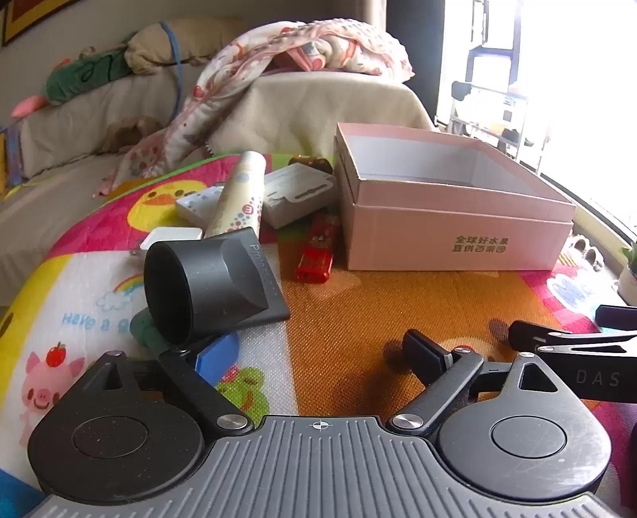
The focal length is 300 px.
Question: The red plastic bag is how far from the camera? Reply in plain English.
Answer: This photo doesn't show any red plastic bag.

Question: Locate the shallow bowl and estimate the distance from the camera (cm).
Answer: I can't find the shallow bowl in this picture.

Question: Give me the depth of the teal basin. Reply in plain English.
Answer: This photo doesn't show any teal basin.

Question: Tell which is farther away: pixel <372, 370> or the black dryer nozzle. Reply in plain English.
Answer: Pixel <372, 370>, I'd say.

